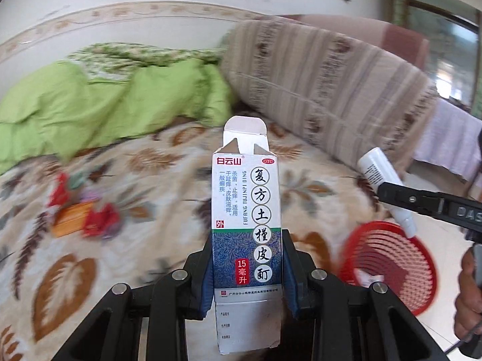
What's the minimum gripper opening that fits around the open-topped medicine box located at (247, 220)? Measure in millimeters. 35
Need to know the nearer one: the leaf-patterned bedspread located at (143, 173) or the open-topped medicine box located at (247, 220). open-topped medicine box
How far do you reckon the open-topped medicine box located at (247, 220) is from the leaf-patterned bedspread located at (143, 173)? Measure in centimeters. 42.5
